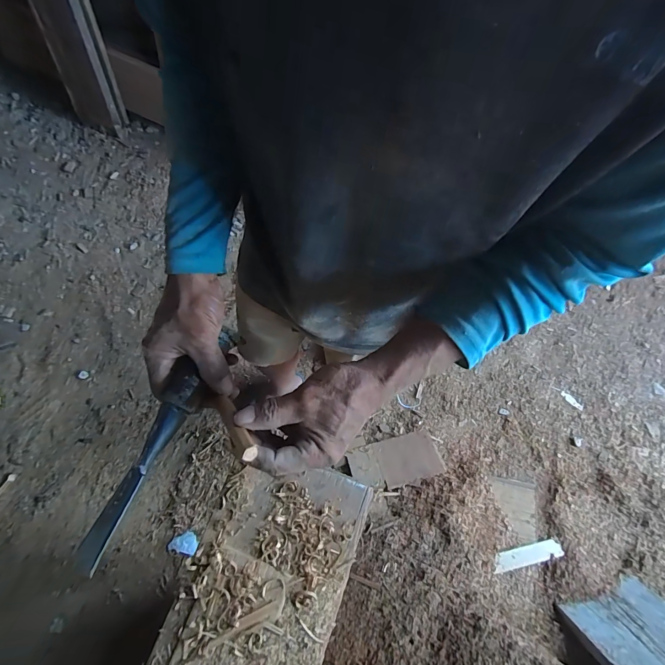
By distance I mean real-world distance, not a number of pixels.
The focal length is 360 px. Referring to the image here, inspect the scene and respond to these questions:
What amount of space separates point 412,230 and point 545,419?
1169mm

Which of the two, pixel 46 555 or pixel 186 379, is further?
pixel 46 555

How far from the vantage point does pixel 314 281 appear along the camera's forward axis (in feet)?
1.251

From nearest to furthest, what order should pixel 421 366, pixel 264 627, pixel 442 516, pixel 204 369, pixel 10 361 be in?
pixel 421 366, pixel 204 369, pixel 264 627, pixel 442 516, pixel 10 361

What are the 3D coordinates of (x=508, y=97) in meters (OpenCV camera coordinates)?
(0.085, -0.114, 0.174)

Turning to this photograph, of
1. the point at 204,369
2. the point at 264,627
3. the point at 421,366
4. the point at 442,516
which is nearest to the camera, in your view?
the point at 421,366

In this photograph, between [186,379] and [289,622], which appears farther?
[289,622]

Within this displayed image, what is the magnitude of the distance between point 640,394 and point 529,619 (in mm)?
808

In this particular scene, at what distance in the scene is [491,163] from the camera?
20.8 centimetres

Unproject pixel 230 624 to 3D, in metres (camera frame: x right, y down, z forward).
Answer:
(-0.125, 0.359, 0.440)

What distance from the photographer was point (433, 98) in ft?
0.597

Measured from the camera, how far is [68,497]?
1.080 meters

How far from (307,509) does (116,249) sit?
4.313ft

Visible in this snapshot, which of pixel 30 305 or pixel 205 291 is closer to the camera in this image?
pixel 205 291

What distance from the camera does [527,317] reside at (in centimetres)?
30.9

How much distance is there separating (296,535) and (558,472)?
100.3cm

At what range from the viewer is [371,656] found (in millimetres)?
831

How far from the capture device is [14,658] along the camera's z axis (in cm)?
94.9

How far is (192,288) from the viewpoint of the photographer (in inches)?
13.75

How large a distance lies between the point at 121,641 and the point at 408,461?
964 mm

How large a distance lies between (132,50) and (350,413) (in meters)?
1.793

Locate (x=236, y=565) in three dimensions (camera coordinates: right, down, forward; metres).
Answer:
(-0.124, 0.300, 0.464)

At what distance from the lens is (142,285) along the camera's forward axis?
1.320m
